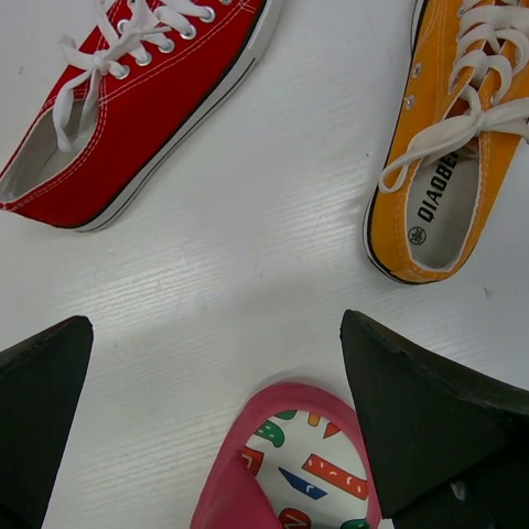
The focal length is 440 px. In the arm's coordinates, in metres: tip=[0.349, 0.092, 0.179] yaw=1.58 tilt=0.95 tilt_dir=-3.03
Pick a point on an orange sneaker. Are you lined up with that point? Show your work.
Orange sneaker: at (460, 143)
Where the gripper would land if lowered straight down: (257, 309)
Gap right in the image ~ 0.109 m
Gap up in the image ~ 0.081 m
Image right, in the arm's axes = (cos(yaw), sin(yaw)) = (cos(1.58), sin(1.58)) = (-0.009, 1.000)
Image up, in the arm's axes = (-sin(yaw), cos(yaw)) = (-1.000, -0.009)
Move = gap right * image right + gap up * image up = 0.109 * (-0.009, 1.000) + 0.081 * (-1.000, -0.009) = (-0.082, 0.108) m
Goal = tip + move = (0.349, 0.092) + (-0.082, 0.108) = (0.267, 0.200) m
Distance to move = sqrt((-0.082)**2 + 0.108**2) = 0.136 m
Lined up (within 0.02 m)? 0.136 >= 0.02, so no
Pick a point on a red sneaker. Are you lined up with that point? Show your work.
Red sneaker: at (140, 106)
Where the gripper would land if lowered straight down: (257, 309)
Gap right in the image ~ -0.061 m
Gap up in the image ~ 0.122 m
Image right, in the arm's axes = (cos(yaw), sin(yaw)) = (cos(1.58), sin(1.58)) = (-0.009, 1.000)
Image up, in the arm's axes = (-sin(yaw), cos(yaw)) = (-1.000, -0.009)
Move = gap right * image right + gap up * image up = -0.061 * (-0.009, 1.000) + 0.122 * (-1.000, -0.009) = (-0.121, -0.062) m
Goal = tip + move = (0.349, 0.092) + (-0.121, -0.062) = (0.228, 0.030) m
Distance to move = sqrt((-0.121)**2 + (-0.062)**2) = 0.136 m
Lined up (within 0.02 m)? 0.136 >= 0.02, so no
